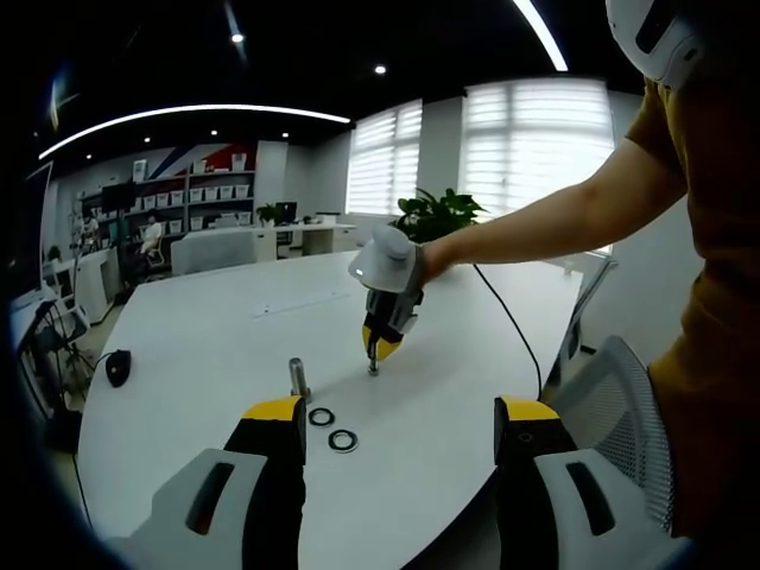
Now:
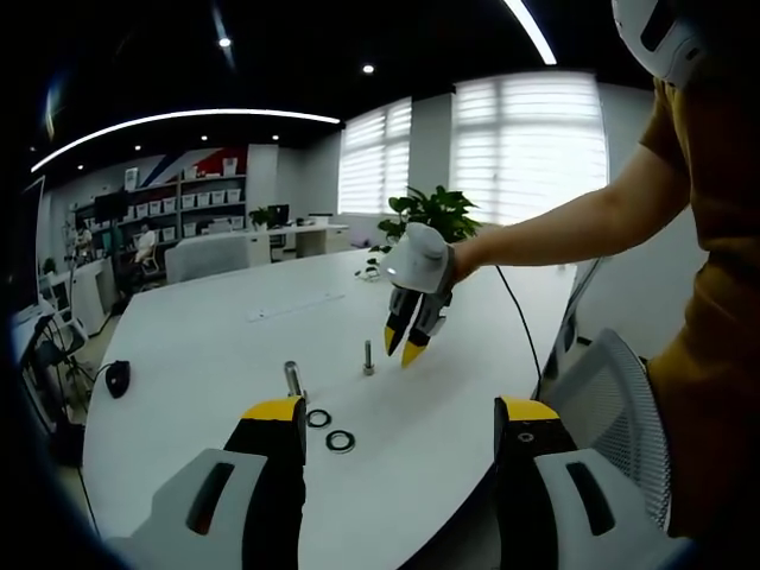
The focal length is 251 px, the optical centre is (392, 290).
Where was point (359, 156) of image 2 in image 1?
[368, 156]
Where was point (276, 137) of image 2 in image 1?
[285, 134]
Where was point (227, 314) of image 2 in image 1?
[232, 308]
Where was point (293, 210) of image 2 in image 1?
[301, 208]
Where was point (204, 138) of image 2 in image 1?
[214, 133]
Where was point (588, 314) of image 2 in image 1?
[593, 322]
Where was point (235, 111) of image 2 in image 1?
[246, 107]
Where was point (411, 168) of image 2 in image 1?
[420, 170]
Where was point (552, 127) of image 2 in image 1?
[562, 134]
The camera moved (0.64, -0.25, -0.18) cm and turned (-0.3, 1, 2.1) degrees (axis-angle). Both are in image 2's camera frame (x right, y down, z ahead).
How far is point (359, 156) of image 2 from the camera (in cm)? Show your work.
Match in image 1: (368, 156)
Lens distortion: too large to triangulate
Depth by eye ≈ 359.0 cm
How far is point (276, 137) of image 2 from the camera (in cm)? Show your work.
Match in image 1: (285, 134)
Lens distortion: too large to triangulate
Depth by eye ≈ 411.8 cm
